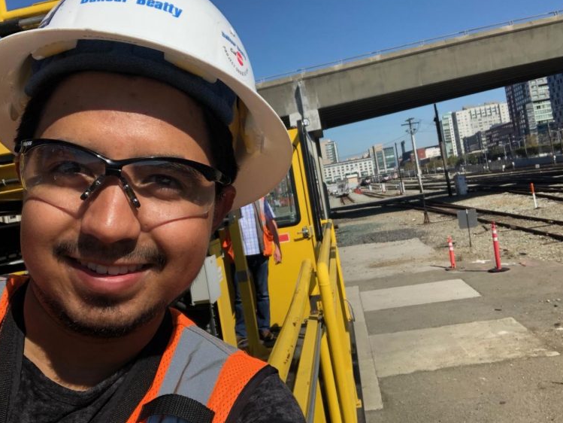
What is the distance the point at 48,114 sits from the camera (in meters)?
1.21

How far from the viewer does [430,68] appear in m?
25.8

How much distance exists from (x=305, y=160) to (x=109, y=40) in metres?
3.63

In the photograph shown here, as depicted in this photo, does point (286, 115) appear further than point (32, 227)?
Yes

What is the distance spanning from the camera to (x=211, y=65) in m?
1.25

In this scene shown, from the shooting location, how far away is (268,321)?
5.94m

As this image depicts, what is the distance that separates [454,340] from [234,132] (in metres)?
6.46

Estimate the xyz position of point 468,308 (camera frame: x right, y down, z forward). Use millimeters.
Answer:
(3118, 1611, 8616)

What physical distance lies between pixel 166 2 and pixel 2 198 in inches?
117

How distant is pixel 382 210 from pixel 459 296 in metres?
24.6

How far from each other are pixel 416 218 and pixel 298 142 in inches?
834

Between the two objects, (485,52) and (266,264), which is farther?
(485,52)

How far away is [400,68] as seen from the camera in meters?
26.0

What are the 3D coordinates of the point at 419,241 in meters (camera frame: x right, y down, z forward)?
(4.68, 1.04, 17.53)

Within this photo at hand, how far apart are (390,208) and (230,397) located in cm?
3418

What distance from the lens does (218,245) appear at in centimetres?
405

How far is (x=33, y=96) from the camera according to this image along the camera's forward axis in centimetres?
131

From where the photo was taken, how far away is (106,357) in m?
1.21

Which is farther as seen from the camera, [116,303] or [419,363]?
[419,363]

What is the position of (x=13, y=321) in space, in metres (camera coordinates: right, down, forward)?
(-0.66, 0.27, 1.23)

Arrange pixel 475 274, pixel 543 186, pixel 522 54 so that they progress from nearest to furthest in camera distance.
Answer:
pixel 475 274 < pixel 522 54 < pixel 543 186

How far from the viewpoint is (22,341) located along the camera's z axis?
1.21 meters

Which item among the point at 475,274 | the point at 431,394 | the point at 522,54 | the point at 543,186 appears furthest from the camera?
the point at 543,186
